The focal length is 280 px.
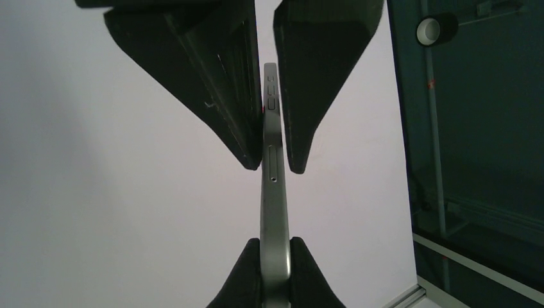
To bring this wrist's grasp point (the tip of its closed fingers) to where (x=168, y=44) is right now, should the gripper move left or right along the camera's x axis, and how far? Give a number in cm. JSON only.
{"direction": "left", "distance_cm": 2.9}

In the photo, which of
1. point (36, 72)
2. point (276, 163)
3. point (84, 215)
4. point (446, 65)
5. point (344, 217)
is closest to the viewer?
point (276, 163)

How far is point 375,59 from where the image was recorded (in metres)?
0.610

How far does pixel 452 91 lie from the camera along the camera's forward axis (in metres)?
2.081

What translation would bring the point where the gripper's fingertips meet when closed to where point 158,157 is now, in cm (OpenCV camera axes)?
(-19.7, -3.2, 37.3)

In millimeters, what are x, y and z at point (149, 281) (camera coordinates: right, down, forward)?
(-224, 226, 495)

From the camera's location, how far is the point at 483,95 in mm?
1911

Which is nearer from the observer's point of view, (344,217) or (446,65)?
(344,217)

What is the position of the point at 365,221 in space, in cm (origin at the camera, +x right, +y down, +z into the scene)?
(23.0, 16.0, 68.1)

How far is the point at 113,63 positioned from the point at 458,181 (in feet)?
8.628

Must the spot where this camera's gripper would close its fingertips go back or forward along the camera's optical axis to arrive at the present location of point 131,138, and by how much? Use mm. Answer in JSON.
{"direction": "forward", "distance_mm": 351}

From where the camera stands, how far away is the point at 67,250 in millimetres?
436

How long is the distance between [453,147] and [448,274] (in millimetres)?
1266

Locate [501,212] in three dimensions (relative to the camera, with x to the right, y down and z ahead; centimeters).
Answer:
(174.4, 42.9, 208.2)

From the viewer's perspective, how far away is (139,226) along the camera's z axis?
1.555 ft

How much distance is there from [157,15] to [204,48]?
1.5 centimetres

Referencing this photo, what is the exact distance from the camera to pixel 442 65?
2.082 metres

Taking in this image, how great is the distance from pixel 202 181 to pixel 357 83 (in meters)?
0.386

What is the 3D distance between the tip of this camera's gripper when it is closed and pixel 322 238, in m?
0.569

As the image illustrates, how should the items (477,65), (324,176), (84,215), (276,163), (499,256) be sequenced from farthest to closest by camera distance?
1. (499,256)
2. (477,65)
3. (324,176)
4. (84,215)
5. (276,163)

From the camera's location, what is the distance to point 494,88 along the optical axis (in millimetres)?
1843

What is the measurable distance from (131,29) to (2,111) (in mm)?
459

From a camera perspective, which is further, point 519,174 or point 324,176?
point 519,174

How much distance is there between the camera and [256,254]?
0.079 m

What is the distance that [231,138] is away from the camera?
0.105m

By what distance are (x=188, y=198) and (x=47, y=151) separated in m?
0.223
